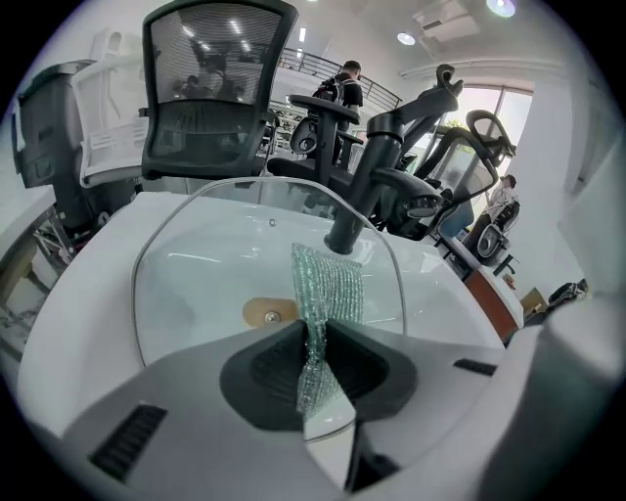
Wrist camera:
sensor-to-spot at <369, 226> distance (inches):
6
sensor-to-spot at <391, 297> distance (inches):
9
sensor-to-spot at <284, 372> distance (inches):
3
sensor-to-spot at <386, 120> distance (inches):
5
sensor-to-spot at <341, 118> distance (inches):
14
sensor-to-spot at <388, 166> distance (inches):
5
